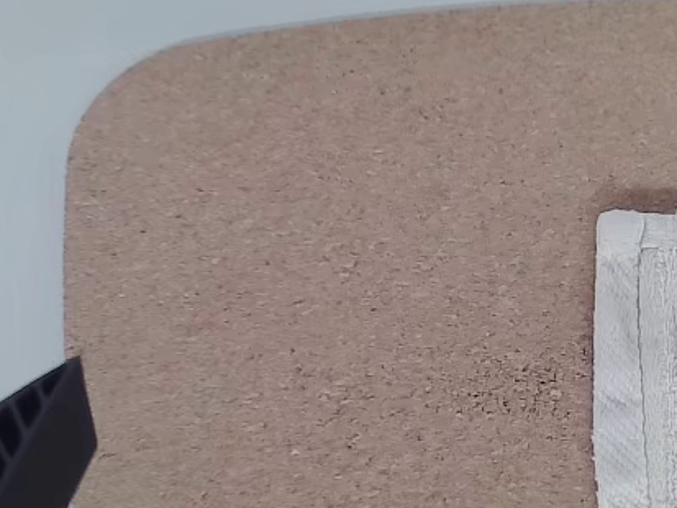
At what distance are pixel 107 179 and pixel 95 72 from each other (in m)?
0.041

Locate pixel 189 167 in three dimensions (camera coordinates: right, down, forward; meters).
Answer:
(-0.044, -0.026, 0.263)

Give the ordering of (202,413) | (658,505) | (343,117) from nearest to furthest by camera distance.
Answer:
1. (658,505)
2. (202,413)
3. (343,117)

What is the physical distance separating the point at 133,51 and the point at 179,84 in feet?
0.077

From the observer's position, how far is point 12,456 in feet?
0.359

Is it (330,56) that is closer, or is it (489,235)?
(489,235)

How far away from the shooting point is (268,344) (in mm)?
244

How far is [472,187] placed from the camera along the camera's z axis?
25.2 cm

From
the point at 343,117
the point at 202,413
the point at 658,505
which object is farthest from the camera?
the point at 343,117

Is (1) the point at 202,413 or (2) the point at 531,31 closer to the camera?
(1) the point at 202,413

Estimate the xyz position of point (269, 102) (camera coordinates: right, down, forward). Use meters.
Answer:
(-0.021, -0.045, 0.267)

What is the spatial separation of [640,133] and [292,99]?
0.103 metres

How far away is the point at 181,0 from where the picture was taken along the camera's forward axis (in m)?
0.285

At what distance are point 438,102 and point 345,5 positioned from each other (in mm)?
47

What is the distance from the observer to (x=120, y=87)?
0.902 ft

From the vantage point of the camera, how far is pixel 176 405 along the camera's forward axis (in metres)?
0.241

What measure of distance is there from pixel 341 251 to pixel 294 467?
0.061m

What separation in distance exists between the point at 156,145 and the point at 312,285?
6.7 cm

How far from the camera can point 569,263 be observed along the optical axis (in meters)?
0.242

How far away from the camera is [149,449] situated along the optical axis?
23.8cm

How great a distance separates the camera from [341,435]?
9.22 inches

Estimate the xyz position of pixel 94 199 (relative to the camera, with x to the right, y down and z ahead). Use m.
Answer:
(-0.074, -0.017, 0.263)

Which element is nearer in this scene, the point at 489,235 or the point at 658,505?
the point at 658,505
